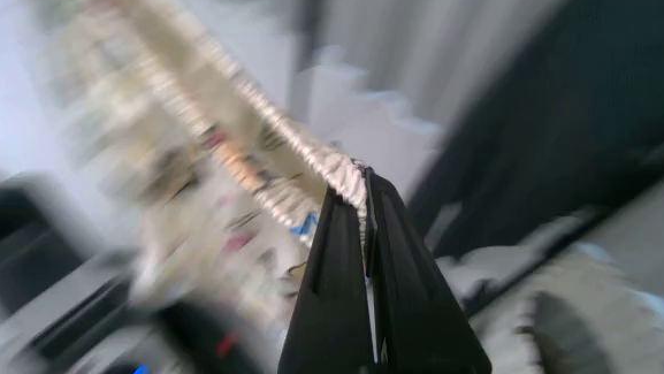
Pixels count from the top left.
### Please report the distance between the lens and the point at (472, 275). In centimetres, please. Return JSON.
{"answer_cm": 118.6}

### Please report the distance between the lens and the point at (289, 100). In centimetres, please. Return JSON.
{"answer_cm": 154.3}

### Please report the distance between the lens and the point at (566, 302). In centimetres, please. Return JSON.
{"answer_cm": 84.9}

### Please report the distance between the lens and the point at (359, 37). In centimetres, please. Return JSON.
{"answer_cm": 155.0}

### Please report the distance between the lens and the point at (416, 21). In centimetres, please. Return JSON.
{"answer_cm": 135.3}

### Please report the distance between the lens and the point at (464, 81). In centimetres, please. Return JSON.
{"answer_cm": 131.0}

